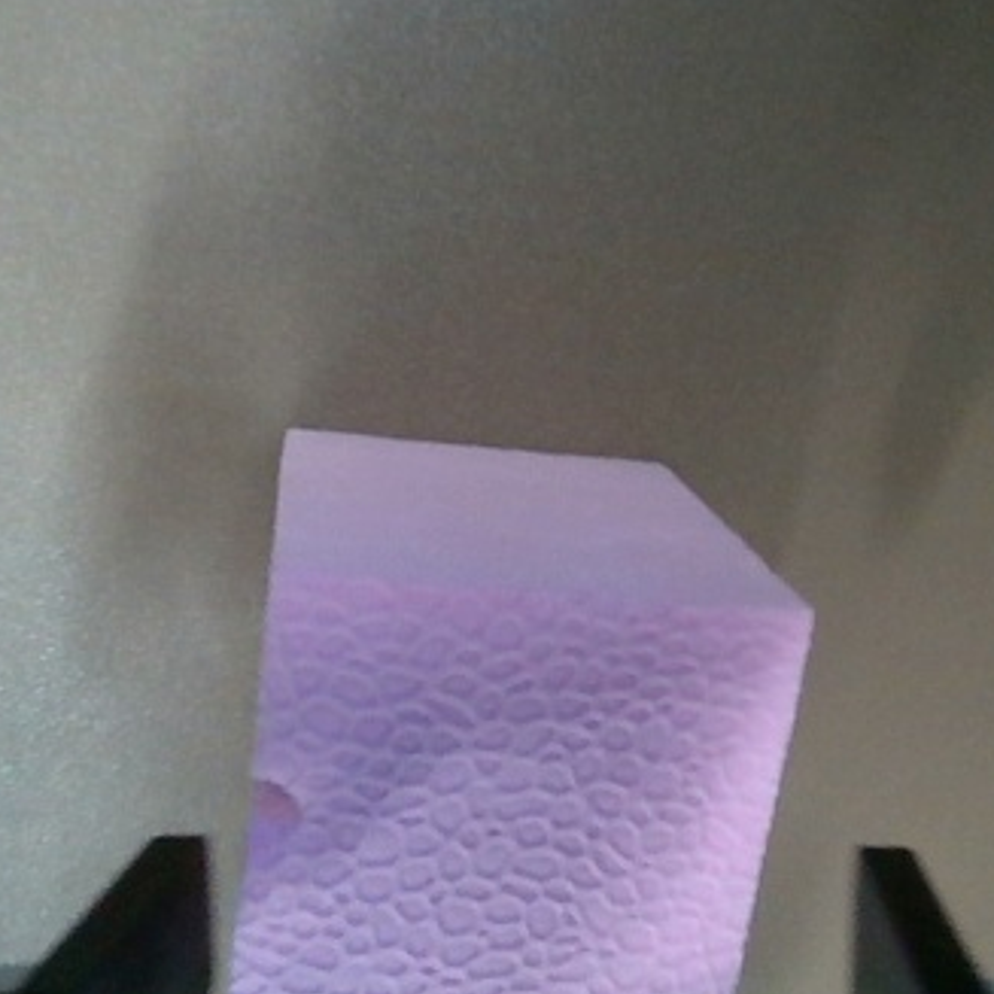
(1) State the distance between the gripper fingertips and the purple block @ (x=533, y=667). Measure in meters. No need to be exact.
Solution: About 0.05 meters from the purple block @ (x=533, y=667).
